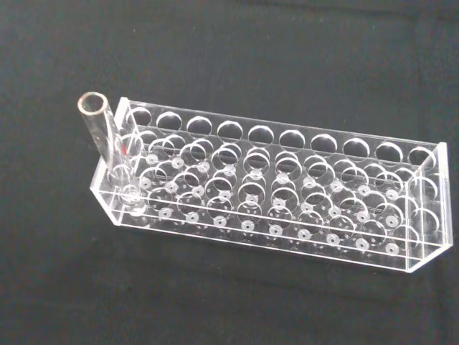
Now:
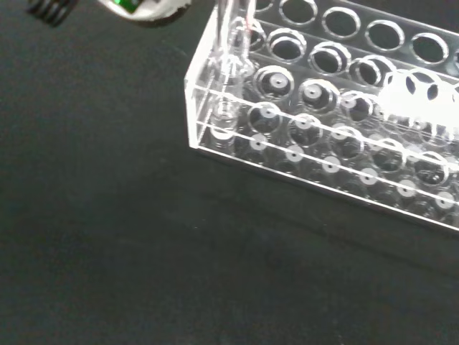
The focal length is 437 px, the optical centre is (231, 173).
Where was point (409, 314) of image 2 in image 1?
[283, 325]
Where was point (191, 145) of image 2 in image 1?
[115, 224]
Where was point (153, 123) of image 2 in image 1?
[86, 211]
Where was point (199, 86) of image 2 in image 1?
[103, 191]
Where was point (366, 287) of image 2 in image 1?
[252, 309]
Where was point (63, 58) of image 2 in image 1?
[13, 172]
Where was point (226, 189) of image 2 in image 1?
[144, 253]
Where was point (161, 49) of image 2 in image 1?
[88, 153]
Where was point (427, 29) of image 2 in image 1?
[259, 124]
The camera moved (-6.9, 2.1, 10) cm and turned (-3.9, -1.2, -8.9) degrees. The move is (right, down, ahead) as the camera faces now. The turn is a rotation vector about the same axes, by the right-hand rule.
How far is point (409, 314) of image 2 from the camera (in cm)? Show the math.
Same point in image 1: (283, 325)
Lens distortion: small
Corrected for the turn = (283, 325) rotated by (3.9, 1.2, 8.9) degrees = (270, 300)
Shift in x = 270 - 409 = -139 px
Pixels from centre = 270 - 231 = 39 px
Depth = (focal length * move right - pixels from centre * move ahead) / shift = (437 * (-6.9) - 39 * 10) / (-139) = (-3015.3 - 390) / (-139) = -3405.3 / (-139) = 24.5 cm
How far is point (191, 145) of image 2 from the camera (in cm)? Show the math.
Same point in image 1: (115, 224)
Lens distortion: small
Corrected for the turn = (115, 224) rotated by (3.9, 1.2, 8.9) degrees = (121, 176)
Shift in x = 121 - 191 = -70 px
Pixels from centre = 121 - 231 = -110 px
Depth = (focal length * move right - pixels from centre * move ahead) / shift = (437 * (-6.9) - (-110) * 10) / (-70) = (-3015.3 - (-1100)) / (-70) = -1915.3 / (-70) = 27.4 cm
